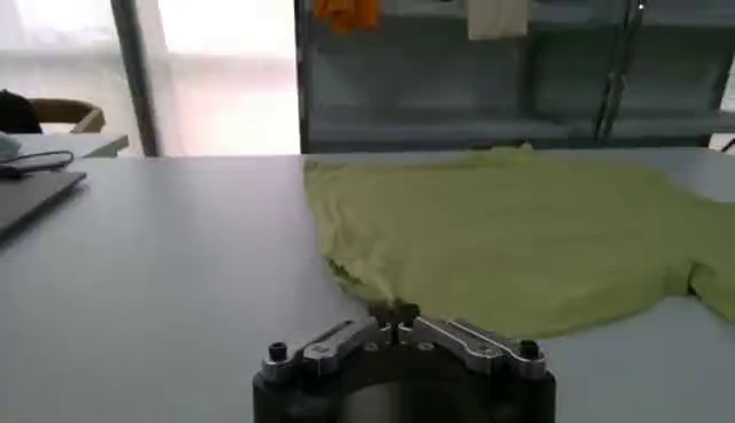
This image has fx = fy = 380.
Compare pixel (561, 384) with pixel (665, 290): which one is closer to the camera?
pixel (561, 384)
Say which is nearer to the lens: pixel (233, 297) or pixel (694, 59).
pixel (233, 297)
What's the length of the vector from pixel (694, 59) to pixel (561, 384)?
roughly 212.4 cm
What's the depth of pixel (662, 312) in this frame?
roughly 27.5 cm
